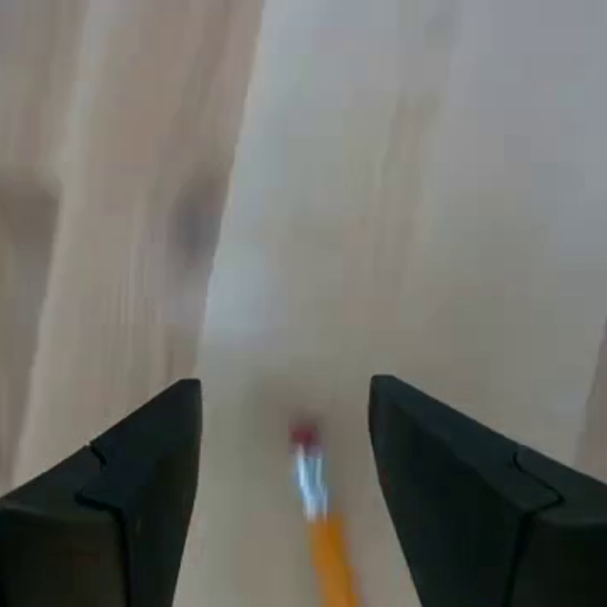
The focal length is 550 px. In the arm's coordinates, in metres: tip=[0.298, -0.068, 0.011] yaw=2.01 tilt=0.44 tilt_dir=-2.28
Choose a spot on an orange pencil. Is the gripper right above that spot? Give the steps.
Orange pencil: pixel (322, 531)
Spot straight below the gripper: (298, 394)
Offset right in the image ≈ 0.005 m
Offset up in the image ≈ -0.033 m
Image right, in the arm's axes = (cos(yaw), sin(yaw)) = (cos(2.01), sin(2.01)) = (-0.425, 0.905)
Image up, in the arm's axes = (-sin(yaw), cos(yaw)) = (-0.905, -0.425)
Move = offset right × image right + offset up × image up = 0.005 × (-0.425, 0.905) + (-0.033) × (-0.905, -0.425) = (0.028, 0.019) m
New position = tip + move = (0.298, -0.068) + (0.028, 0.019) = (0.326, -0.049) m
Length of the move = √(0.028² + 0.019²) = 0.034 m
Lined up (within 0.02 m)? 0.034 ≥ 0.02, so no
